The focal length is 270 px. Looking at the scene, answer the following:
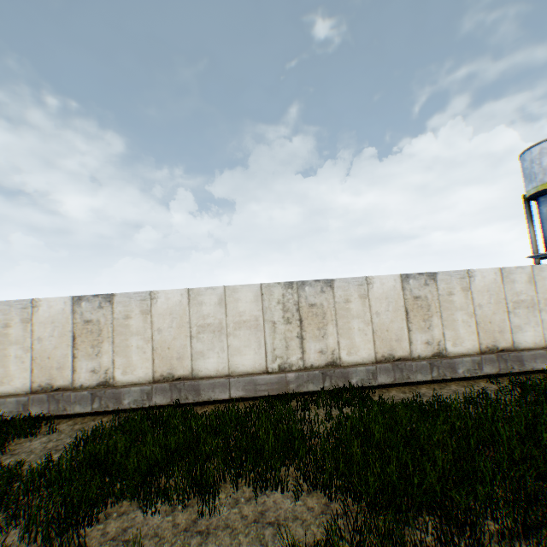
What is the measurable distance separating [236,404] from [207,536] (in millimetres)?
4939

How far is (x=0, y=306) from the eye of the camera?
8.72 meters

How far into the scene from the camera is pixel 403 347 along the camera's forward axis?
9.31m

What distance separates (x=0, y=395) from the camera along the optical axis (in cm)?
844

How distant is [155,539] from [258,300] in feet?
20.3

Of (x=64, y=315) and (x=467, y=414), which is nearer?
(x=467, y=414)

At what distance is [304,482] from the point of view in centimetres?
474

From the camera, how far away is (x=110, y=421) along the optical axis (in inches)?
316

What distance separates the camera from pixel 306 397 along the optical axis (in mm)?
8914

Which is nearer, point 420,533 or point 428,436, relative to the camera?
point 420,533

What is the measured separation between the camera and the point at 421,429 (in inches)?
226

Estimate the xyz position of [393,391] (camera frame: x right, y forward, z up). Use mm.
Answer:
(3900, 8883, -3817)

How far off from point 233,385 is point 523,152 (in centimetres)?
2529

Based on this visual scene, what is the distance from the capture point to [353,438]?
18.9ft

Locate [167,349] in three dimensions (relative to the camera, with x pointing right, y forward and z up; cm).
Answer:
(-345, 887, -248)

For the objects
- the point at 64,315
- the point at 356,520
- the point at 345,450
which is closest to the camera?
the point at 356,520

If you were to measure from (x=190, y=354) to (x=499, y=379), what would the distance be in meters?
10.5

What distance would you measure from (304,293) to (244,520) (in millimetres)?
6245

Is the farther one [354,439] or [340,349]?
[340,349]

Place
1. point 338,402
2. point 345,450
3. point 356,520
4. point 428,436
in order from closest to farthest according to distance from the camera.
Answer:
1. point 356,520
2. point 345,450
3. point 428,436
4. point 338,402

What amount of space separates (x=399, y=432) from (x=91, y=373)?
887 cm

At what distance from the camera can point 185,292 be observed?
358 inches

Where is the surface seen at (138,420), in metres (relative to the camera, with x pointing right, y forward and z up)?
(-3.76, 7.58, -4.09)
